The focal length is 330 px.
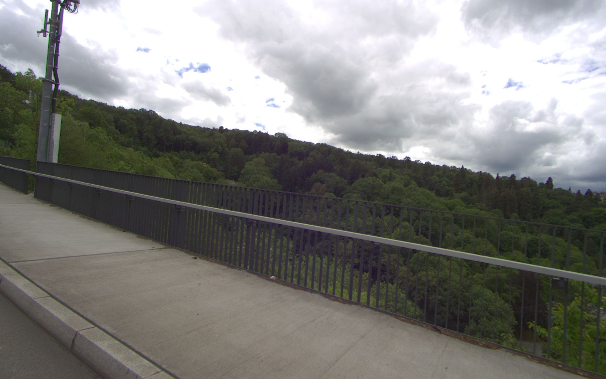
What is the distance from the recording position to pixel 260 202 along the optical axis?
5254 mm

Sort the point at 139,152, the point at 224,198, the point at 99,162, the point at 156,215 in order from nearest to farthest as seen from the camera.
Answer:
the point at 224,198 < the point at 156,215 < the point at 99,162 < the point at 139,152

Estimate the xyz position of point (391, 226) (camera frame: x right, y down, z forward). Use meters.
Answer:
(1.09, 0.44, 4.02)

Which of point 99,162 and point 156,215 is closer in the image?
point 156,215

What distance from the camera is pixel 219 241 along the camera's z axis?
578 cm

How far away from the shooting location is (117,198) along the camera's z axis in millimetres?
7937

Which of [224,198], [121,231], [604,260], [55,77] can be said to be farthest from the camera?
[55,77]

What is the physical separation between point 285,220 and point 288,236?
10.6 inches

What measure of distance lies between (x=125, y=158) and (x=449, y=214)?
70.7 metres

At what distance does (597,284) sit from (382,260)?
6.74 feet

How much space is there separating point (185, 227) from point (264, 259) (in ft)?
54.9

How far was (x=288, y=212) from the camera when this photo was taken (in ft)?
16.3

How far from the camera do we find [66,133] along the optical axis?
25.4 meters

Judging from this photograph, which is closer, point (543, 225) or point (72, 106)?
point (543, 225)

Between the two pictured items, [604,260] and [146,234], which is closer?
[604,260]

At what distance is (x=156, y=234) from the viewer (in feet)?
22.3

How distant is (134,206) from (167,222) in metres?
1.33

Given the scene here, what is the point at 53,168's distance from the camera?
10814mm

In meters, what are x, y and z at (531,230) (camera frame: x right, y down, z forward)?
(2.33, 0.40, 3.32)

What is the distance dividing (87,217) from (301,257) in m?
46.4

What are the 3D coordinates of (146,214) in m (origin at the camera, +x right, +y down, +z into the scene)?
(-3.38, 0.52, 7.12)

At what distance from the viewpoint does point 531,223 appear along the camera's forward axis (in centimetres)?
334

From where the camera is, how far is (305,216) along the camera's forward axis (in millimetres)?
4786
